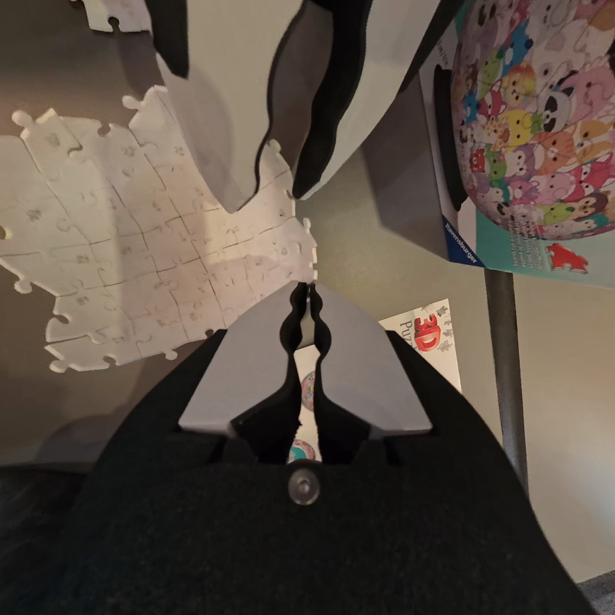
Prompt: Can you tell if the sheet near [429, 336] is more than 10 cm away from the camera? Return a boolean.
Response: true

Prompt: how far away is the box near [539, 139] from the camera in this shot
Response: 11.1 cm

Prompt: Depth check: is the point at [86, 8] in front of the point at [55, 168] from the camera's point of view? Return a boolean.
Response: false

Prompt: Which of these two is further from the camera: the point at [435, 212], the point at [212, 60]?
Response: the point at [435, 212]

Prompt: Estimate the distance from the camera to the point at [429, 530].
Response: 4.4 cm

Prompt: Give the depth of the point at [79, 397] relative to the camera.
Response: 19.9 cm

Prompt: Let me know the depth of the point at [584, 457].
Response: 28.1 cm

